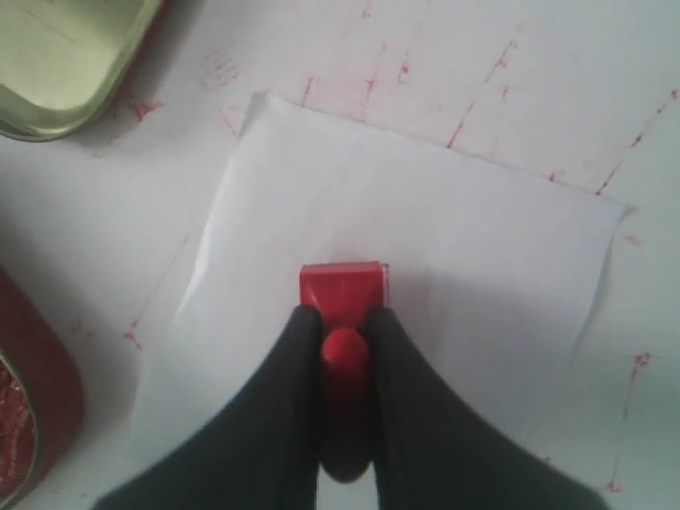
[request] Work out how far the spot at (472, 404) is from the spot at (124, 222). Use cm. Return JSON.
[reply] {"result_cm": 11.9}
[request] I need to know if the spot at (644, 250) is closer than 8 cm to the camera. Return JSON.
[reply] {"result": false}
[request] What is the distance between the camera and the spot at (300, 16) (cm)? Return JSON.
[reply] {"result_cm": 15.7}
